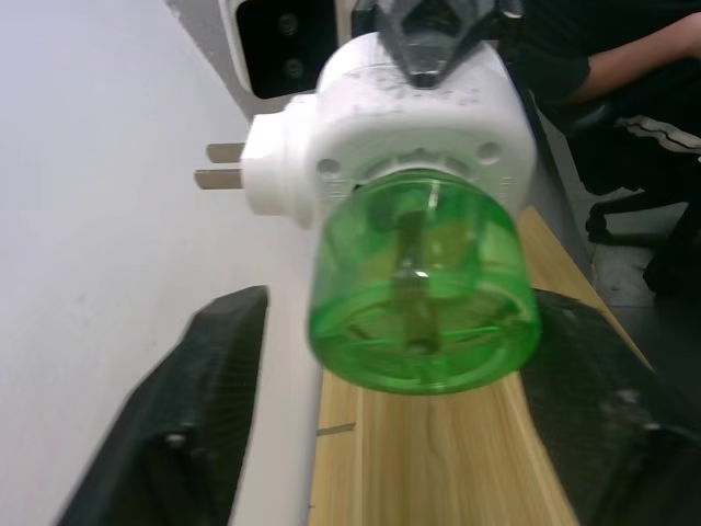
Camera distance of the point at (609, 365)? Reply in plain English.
The distance from the camera to the point at (609, 365) is 6 centimeters.
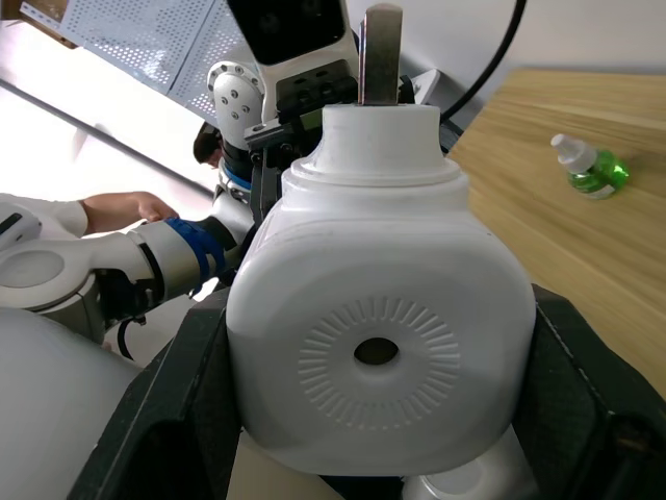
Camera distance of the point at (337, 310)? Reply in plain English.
The distance from the camera to the point at (337, 310) is 7 centimeters.
